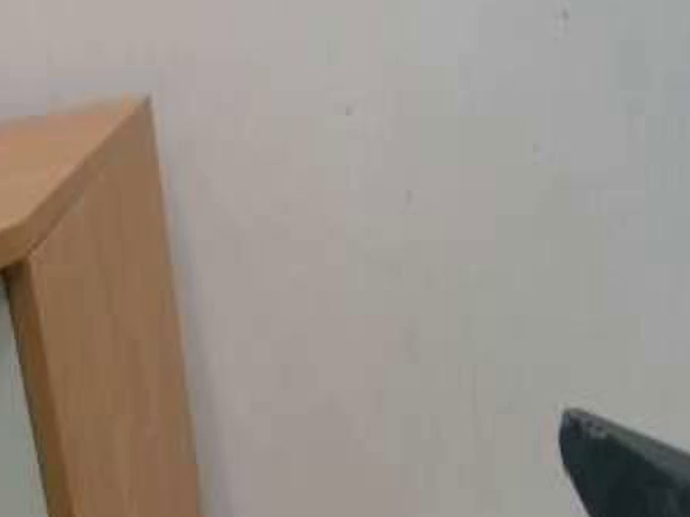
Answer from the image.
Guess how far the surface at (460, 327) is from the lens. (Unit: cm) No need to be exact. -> Somewhere near 76 cm.
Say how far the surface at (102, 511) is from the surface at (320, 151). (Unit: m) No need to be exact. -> 0.37 m or so.
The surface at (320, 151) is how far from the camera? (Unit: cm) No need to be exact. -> Approximately 71 cm.
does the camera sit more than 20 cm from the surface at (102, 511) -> Yes.
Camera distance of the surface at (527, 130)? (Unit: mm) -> About 723 mm.
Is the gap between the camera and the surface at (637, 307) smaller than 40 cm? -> No.
